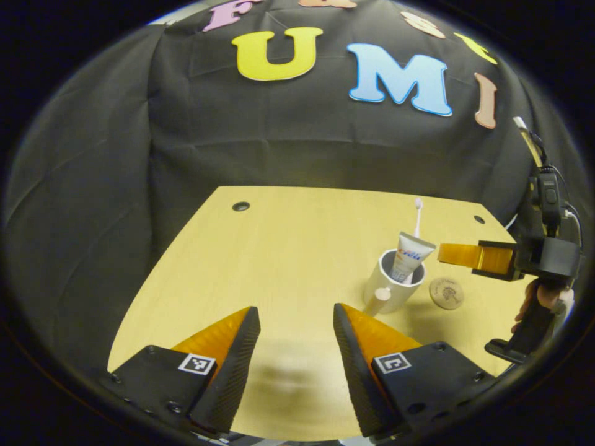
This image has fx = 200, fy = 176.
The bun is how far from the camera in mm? I can't answer that: there isn't a bun in the photo.
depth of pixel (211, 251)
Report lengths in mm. The image puts pixel (211, 251) at a depth of 480 mm.
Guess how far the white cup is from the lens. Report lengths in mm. In camera coordinates, the white cup has a depth of 272 mm.
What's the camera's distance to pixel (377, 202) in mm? Pixel (377, 202) appears at a camera distance of 682 mm.
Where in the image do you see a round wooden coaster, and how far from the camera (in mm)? (445, 292), 352 mm
